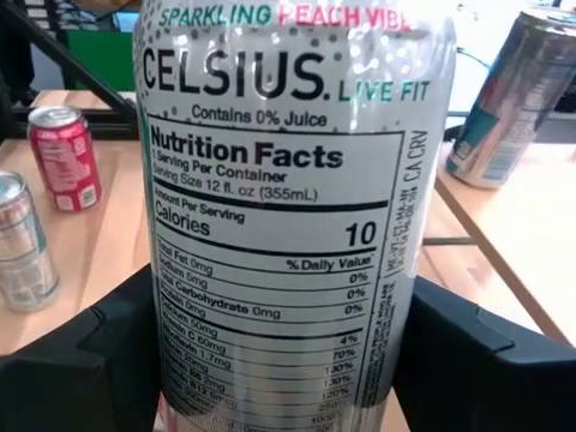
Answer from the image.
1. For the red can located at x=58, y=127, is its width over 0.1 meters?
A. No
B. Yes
A
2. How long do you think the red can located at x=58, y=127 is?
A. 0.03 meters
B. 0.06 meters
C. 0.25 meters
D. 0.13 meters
D
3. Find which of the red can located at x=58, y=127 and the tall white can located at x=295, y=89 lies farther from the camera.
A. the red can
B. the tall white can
A
